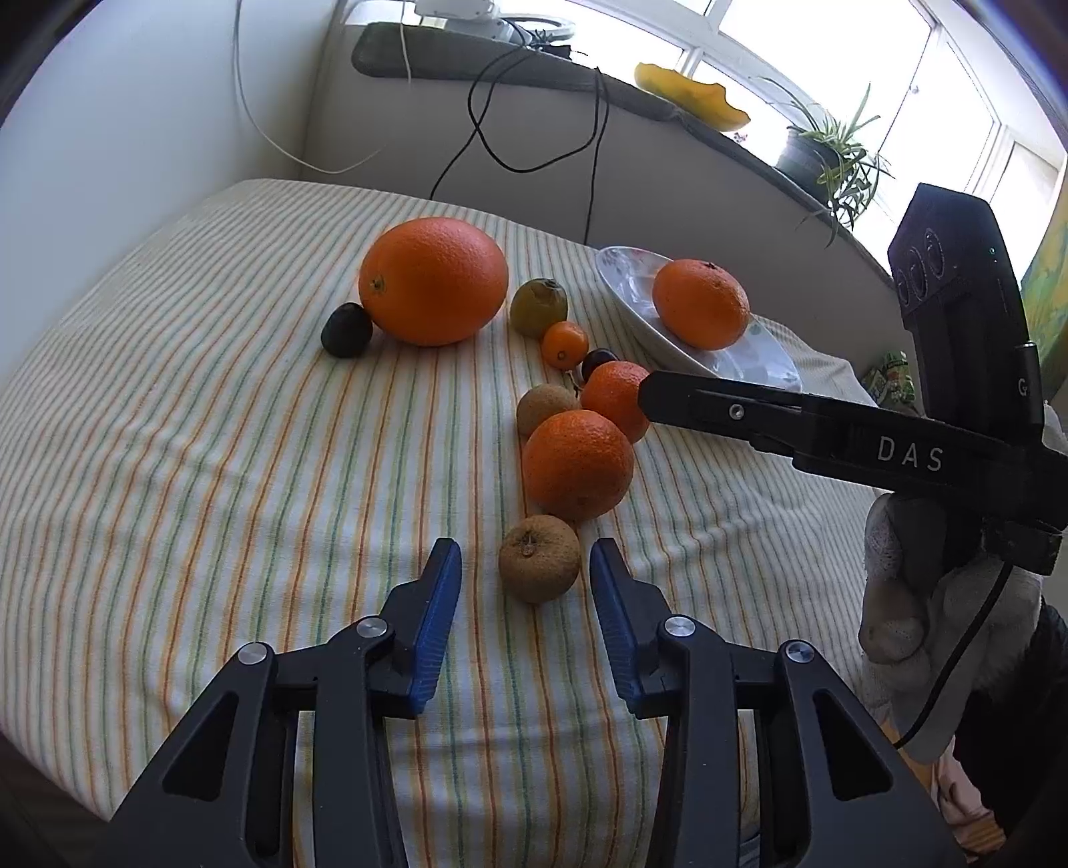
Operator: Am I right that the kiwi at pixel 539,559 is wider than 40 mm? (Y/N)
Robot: N.
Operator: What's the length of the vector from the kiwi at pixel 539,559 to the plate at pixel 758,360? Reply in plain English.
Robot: The actual distance between the kiwi at pixel 539,559 and the plate at pixel 758,360 is close to 273 mm.
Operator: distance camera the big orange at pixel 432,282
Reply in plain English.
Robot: The picture puts the big orange at pixel 432,282 at a depth of 159 mm.
